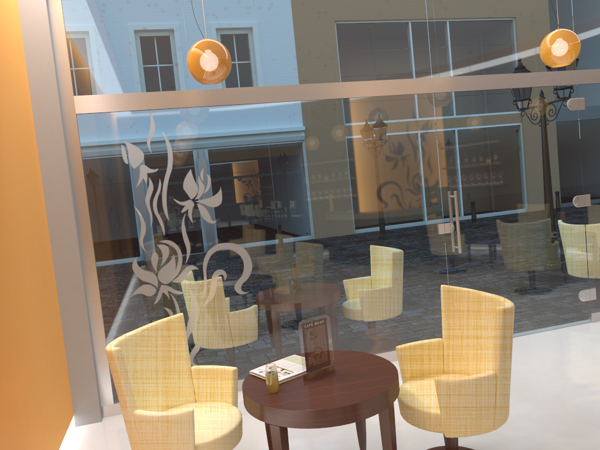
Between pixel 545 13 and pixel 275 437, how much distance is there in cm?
486

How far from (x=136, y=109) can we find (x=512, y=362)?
3.92 metres

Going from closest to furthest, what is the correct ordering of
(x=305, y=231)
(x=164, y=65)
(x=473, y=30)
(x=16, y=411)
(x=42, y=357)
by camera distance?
(x=16, y=411), (x=42, y=357), (x=164, y=65), (x=305, y=231), (x=473, y=30)

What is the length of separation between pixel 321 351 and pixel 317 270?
1834mm

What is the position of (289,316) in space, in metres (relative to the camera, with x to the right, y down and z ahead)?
(-0.09, 0.82, 4.69)

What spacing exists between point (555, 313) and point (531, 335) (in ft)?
1.24

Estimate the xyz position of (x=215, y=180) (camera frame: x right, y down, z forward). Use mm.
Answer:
(-727, -380, 4464)

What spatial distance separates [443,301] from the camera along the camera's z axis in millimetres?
3348

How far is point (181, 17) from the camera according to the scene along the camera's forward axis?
4333 millimetres

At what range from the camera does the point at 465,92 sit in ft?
16.5

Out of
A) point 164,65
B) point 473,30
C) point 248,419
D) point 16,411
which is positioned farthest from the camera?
point 473,30

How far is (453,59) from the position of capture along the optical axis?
4.98 metres

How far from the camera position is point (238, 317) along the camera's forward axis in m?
4.57

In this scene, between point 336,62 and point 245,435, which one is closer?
point 245,435

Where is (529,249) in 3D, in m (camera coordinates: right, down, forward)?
(2.34, 0.25, 5.29)

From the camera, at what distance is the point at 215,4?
440cm

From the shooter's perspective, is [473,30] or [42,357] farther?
[473,30]

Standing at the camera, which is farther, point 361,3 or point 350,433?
point 361,3

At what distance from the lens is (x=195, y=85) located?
4.39 metres

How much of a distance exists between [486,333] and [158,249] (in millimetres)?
2661

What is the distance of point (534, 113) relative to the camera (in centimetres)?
523

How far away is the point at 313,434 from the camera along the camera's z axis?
12.0 ft

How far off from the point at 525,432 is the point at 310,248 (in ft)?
7.29
